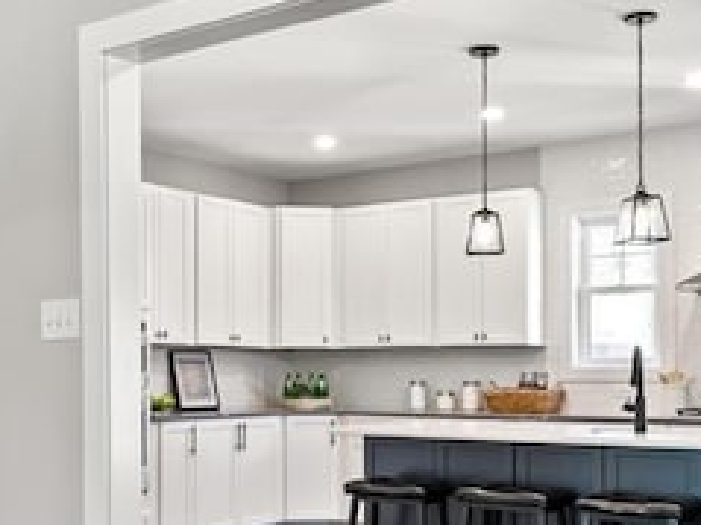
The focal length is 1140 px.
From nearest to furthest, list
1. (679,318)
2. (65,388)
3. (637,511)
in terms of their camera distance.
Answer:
1. (65,388)
2. (637,511)
3. (679,318)

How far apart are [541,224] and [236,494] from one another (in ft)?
8.94

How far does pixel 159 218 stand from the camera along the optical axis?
23.9 ft

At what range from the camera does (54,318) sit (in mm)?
3458

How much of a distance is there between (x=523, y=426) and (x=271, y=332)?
10.4 ft

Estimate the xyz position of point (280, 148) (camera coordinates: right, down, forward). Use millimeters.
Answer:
(-484, -758, 7700)

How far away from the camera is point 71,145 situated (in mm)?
3469

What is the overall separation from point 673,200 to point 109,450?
16.3ft

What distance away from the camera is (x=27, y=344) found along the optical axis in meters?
3.53

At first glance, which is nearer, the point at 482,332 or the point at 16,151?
the point at 16,151

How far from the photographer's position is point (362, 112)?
6.78m

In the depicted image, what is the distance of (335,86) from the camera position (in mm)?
6167

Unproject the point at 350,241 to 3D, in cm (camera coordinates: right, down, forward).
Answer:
(-1, -14, 843)

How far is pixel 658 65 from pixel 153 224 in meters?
3.16

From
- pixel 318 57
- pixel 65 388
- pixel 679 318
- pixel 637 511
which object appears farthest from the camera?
pixel 679 318

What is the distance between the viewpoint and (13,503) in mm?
3533

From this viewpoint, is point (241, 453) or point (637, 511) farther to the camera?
point (241, 453)

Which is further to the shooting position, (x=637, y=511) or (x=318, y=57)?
(x=318, y=57)

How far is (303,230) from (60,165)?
4.91 meters

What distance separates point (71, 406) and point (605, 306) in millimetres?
4937

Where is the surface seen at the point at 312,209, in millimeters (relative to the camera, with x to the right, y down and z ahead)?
(-295, -382, 8494)

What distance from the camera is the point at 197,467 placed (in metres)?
7.04

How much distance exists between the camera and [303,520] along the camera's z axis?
7788 millimetres
